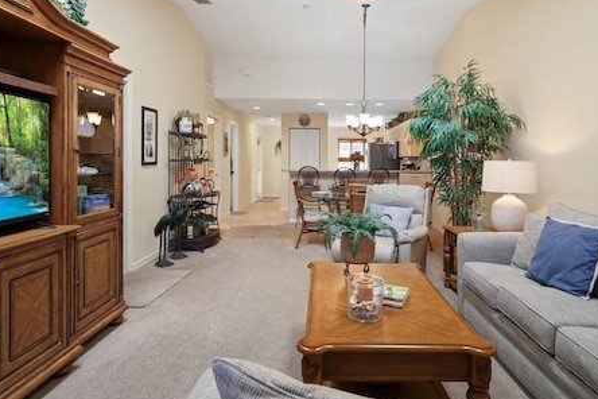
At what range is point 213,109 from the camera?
664 centimetres

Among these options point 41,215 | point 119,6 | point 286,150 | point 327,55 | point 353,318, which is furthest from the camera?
point 286,150

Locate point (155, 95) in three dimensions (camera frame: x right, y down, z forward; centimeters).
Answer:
(-167, -124, 451)

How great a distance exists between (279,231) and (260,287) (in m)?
2.81

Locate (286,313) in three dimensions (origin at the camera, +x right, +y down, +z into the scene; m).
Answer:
(-0.09, 0.87, 3.05)

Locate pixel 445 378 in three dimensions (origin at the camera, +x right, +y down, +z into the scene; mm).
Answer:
(589, 708, 1555)

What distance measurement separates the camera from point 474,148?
3.76 meters

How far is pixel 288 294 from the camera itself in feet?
11.4

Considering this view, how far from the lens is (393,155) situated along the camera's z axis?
22.6ft

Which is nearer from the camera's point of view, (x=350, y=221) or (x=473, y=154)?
(x=350, y=221)

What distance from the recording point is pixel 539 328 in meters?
1.80

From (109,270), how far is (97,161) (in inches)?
29.9

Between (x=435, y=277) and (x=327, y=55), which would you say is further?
(x=327, y=55)

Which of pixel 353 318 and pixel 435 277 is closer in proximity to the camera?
pixel 353 318

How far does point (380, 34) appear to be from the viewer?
5422mm

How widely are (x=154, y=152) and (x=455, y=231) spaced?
344 cm

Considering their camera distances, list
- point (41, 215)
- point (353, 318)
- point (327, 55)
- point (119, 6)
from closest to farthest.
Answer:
point (353, 318)
point (41, 215)
point (119, 6)
point (327, 55)

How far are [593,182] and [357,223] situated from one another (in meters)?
2.05

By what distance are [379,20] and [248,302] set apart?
4030 millimetres

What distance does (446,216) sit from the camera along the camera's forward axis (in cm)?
580

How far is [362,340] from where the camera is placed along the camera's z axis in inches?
62.2

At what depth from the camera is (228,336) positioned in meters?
2.70

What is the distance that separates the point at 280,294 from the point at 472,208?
7.08ft
